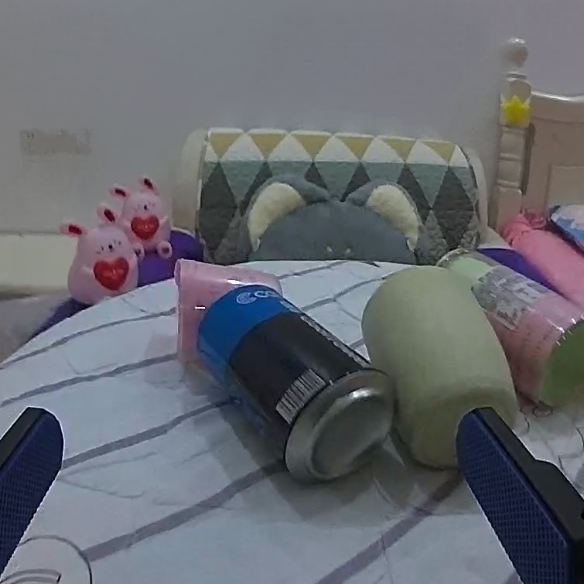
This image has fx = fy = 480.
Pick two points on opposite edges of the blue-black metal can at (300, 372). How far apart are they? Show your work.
Actual size ~ 5.5 cm
Endpoints: (250, 413), (341, 341)
Size in the image = sqrt((341 - 250)**2 + (413 - 341)**2) = 116 px
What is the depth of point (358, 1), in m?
1.052
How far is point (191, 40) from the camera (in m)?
1.138
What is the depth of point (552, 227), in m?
1.101
